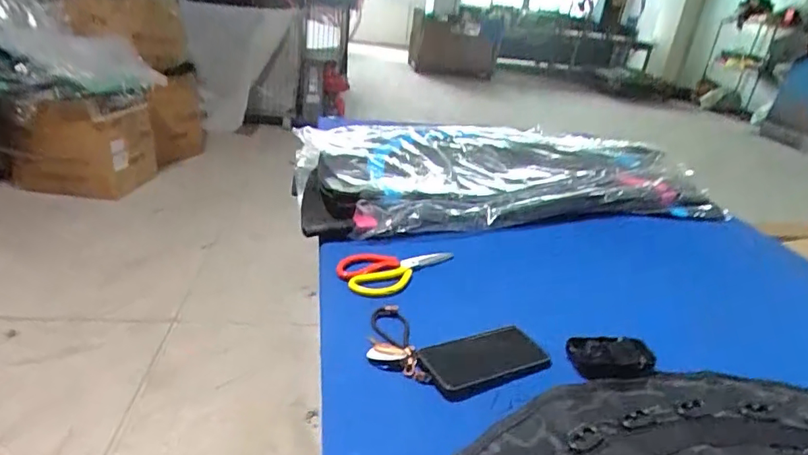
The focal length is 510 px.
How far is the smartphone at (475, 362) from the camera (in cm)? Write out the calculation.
Opposite edges: (431, 380), (539, 345)
Actual size parallel to the image plane ≈ 14.1 cm
Size in pixels = √((539 − 431)² + (380 − 345)²) = 114 px
Depth = focal length × actual size / size in pixels = 510 × 14.1 / 114 = 63.1 cm
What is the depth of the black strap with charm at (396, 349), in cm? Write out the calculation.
Opposite edges: (389, 304), (422, 383)
Actual size parallel to the image plane ≈ 11.0 cm
Size in pixels = √((422 − 389)² + (383 − 304)²) = 86 px
Depth = focal length × actual size / size in pixels = 510 × 11.0 / 86 = 65.2 cm
